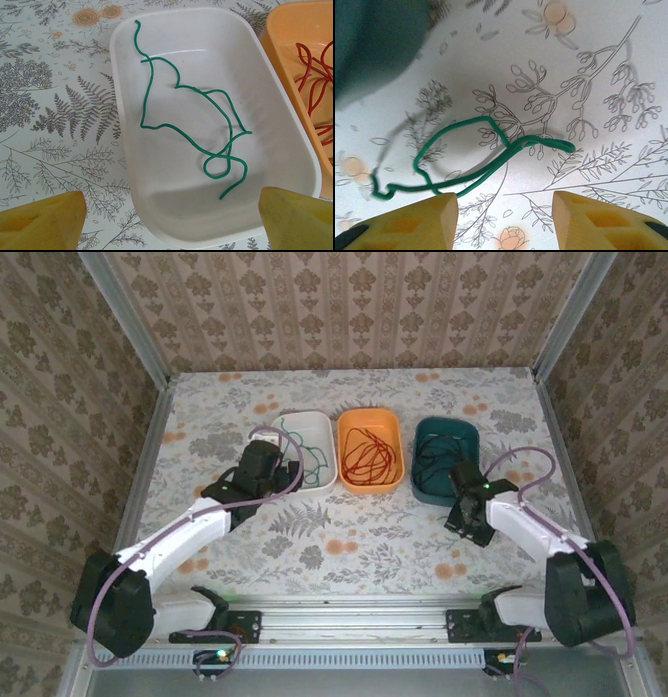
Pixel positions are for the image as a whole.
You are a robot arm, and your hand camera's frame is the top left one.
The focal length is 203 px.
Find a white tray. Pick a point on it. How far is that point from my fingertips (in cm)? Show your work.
Where the fingertips would meet: pixel (172, 199), depth ≈ 9.4 cm
White tray: pixel (260, 104), depth ≈ 23.0 cm
Forward = object depth - fingertip depth = 23.0 - 9.4 = 13.6 cm
Right of the fingertips ≈ 10.3 cm
Down from the fingertips ≈ -5.8 cm
Distance = √(forward² + right² + down²) = √(13.6² + 10.3² + (-5.8)²) = 18.0 cm
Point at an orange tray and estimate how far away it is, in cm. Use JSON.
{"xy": [283, 78], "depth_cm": 21.2}
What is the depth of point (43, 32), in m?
0.296
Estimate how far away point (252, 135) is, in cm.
24.4
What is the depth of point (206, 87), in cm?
27.1
